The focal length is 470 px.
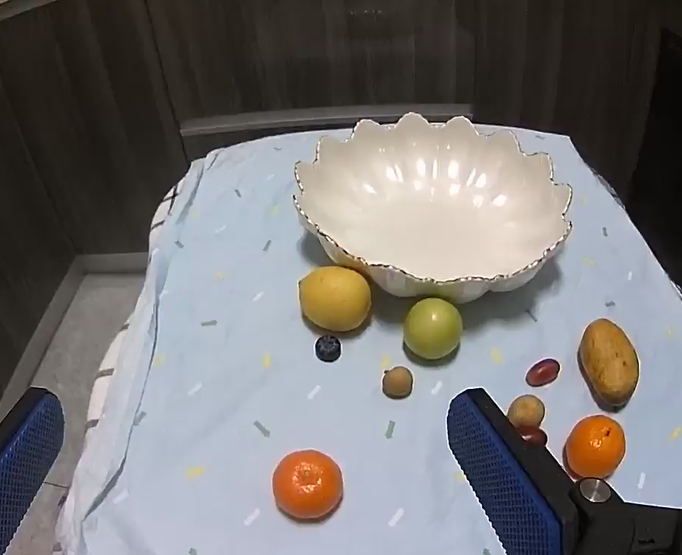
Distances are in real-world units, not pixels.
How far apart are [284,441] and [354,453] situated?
0.052 metres

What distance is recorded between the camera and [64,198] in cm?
95.2

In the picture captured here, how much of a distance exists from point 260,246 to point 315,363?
0.159 m

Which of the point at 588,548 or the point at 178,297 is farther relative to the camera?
the point at 178,297

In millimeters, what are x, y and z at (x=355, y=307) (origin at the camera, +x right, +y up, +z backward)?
(12, -24, -376)

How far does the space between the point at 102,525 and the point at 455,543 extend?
23.4 cm

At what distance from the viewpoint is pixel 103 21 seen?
2.220 ft

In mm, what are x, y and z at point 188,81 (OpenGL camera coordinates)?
(-277, 370, -785)

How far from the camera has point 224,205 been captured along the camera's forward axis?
53.5 centimetres

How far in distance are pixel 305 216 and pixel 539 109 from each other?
66.5cm

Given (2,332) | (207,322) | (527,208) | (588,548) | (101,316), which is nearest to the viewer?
(588,548)

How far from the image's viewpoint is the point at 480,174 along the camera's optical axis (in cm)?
52.9

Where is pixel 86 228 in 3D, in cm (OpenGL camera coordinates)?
(-62.5, 12.0, -102.0)

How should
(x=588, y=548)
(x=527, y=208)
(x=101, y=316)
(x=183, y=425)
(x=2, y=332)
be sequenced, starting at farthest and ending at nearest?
1. (x=101, y=316)
2. (x=2, y=332)
3. (x=527, y=208)
4. (x=183, y=425)
5. (x=588, y=548)

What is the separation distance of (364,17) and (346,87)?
141mm

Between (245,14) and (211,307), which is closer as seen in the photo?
(211,307)

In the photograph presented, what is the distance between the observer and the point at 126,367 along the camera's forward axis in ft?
1.201

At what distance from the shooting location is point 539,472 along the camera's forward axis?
0.076m

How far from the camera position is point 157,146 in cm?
87.9

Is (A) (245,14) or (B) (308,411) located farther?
(A) (245,14)

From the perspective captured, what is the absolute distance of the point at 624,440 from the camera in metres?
0.277

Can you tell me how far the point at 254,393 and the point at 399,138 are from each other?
0.351 m

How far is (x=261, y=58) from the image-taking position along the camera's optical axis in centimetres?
76.4
